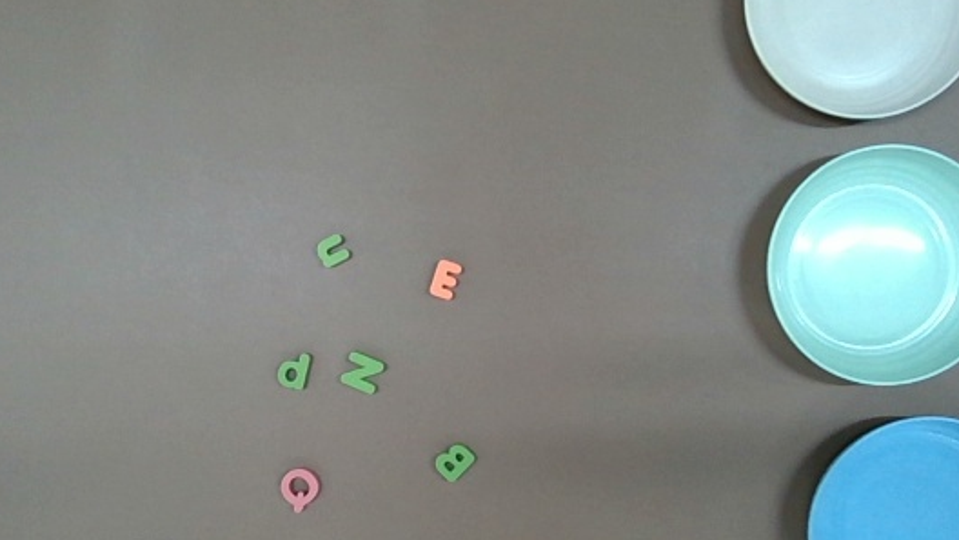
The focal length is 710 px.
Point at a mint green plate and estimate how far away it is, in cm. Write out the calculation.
Location: (885, 242)
Edges: (884, 146), (884, 384)
Size in pixels = 384 - 146 = 238 px
True size ≈ 19.7 cm
Distance = focal length × true size / size in pixels = 710 × 19.7 / 238 = 58.8 cm
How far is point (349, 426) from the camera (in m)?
0.619
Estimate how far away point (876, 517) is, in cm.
60.2
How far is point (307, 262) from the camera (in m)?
0.614
